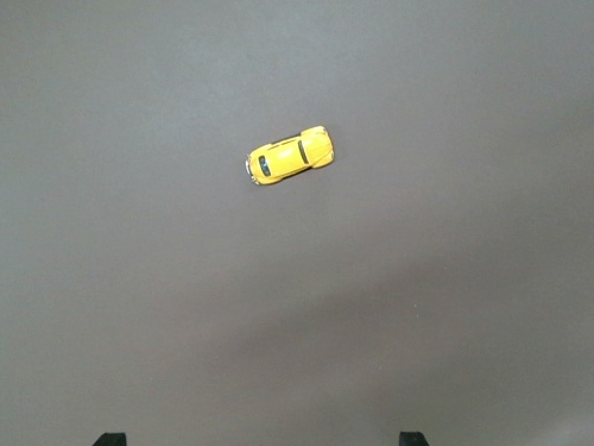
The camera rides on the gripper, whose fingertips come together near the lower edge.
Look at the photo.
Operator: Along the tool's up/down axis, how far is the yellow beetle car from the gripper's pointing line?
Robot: Up: 0.157 metres.
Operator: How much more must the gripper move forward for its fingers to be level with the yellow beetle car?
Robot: About 0.417 metres.
